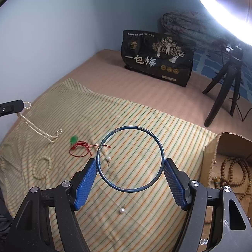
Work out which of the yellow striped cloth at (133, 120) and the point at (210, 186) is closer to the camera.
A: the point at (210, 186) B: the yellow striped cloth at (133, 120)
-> A
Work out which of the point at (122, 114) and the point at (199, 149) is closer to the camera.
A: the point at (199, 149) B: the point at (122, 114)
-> A
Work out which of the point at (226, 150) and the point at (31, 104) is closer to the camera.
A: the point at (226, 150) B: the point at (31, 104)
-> A
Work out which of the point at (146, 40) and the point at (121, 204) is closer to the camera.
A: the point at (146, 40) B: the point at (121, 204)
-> B
